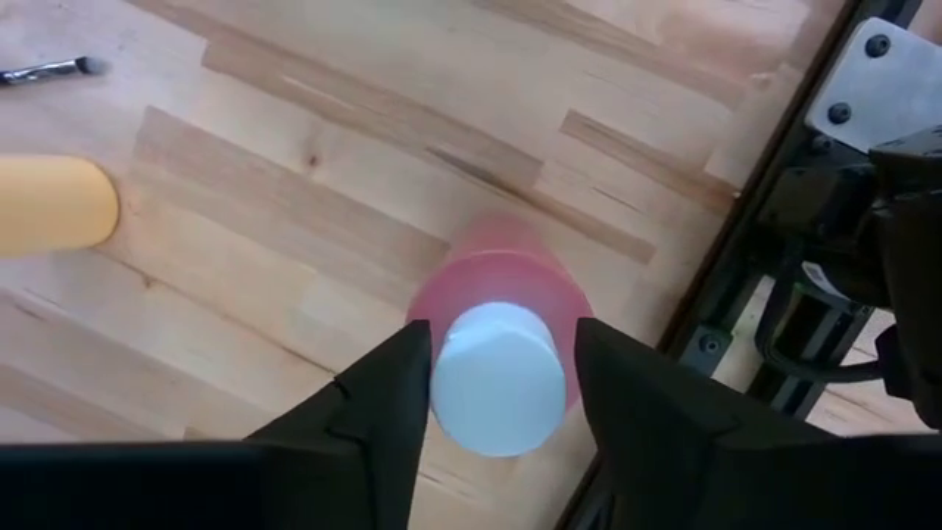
Question: The pink paint bottle at 498,377 sideways from the fingers: how far in mm?
Answer: 5 mm to the left

Question: Operator check: the yellow bottle at 56,190 left or right of TCP?
Answer: Left

Question: wrist view, how much up or down to line the jaws with the yellow bottle at 56,190 in mm?
Answer: 8 mm up

Question: Along the viewing direction, how far away is the pink paint bottle at 498,377 in mm?
Answer: 93 mm

